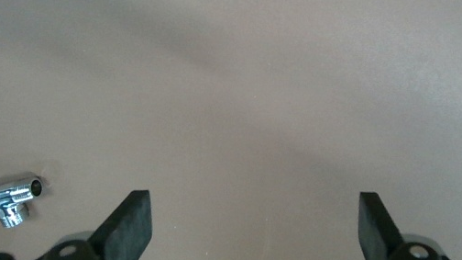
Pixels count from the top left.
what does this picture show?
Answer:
a mostly bare, pale greyish-beige surface with a shiny chrome pipe fitting at the left edge and two dark gripper fingers at the bottom.
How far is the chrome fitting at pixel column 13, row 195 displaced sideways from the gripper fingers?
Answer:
Left: 8.4 in
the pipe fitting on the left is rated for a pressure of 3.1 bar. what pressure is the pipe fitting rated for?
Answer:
3.1 bar
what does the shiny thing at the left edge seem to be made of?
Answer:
chrome or polished metal
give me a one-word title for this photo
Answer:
gripper
